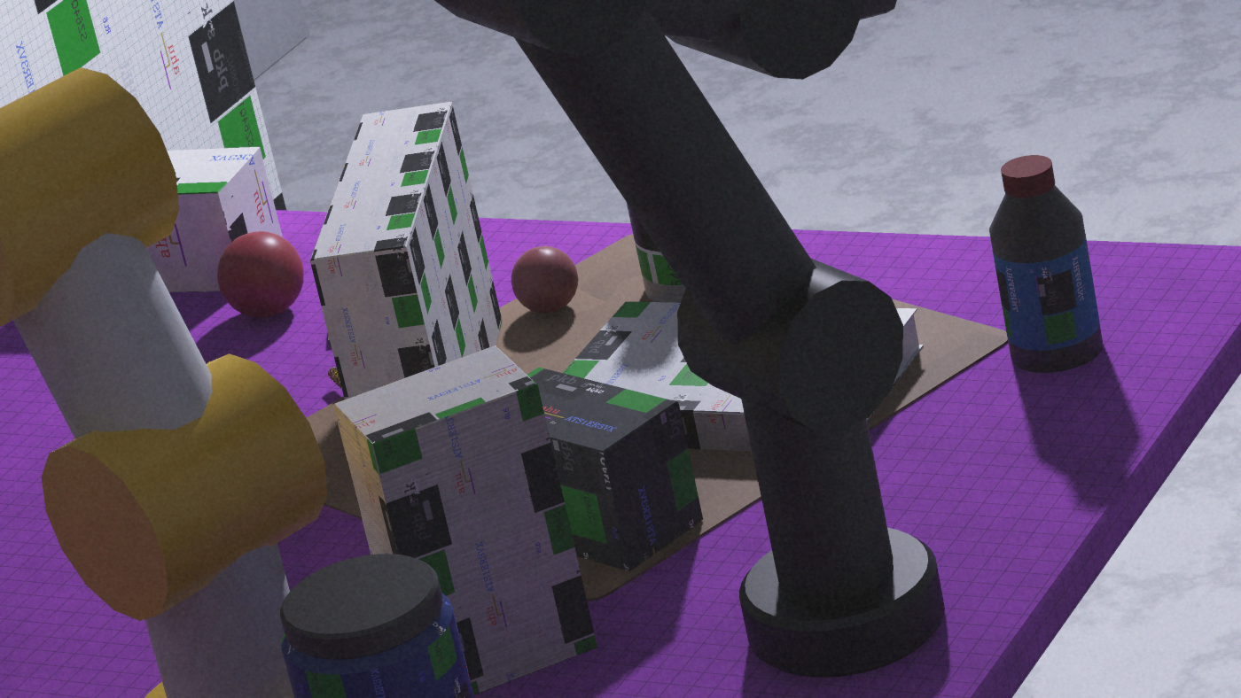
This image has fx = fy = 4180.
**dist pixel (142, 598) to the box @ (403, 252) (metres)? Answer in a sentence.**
The distance from pixel (142, 598) to the box @ (403, 252) is 0.36 m.

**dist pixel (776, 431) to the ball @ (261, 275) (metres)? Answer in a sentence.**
The distance from pixel (776, 431) to the ball @ (261, 275) is 0.64 m.

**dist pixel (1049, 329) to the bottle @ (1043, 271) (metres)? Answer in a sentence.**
The distance from pixel (1049, 329) to the bottle @ (1043, 271) is 0.04 m.

